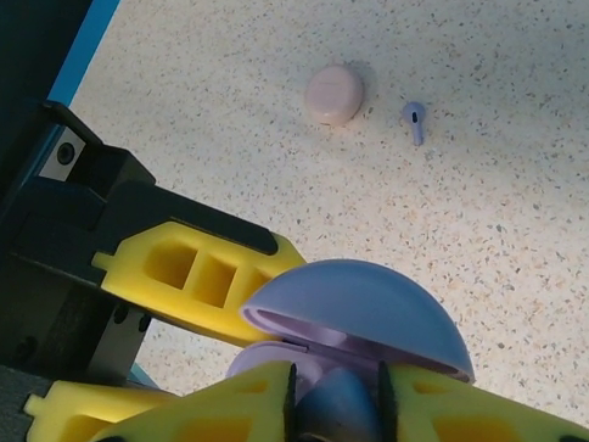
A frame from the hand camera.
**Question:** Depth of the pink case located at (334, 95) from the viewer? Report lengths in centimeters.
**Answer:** That's 37 cm.

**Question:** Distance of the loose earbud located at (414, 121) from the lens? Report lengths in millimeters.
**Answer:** Looks like 340 mm.

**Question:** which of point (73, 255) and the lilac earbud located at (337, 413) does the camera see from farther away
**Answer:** Point (73, 255) is further.

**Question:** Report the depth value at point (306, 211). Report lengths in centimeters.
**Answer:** Estimated at 39 cm.

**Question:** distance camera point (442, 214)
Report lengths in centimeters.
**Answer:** I'd estimate 32 cm.

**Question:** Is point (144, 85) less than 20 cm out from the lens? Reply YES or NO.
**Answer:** NO

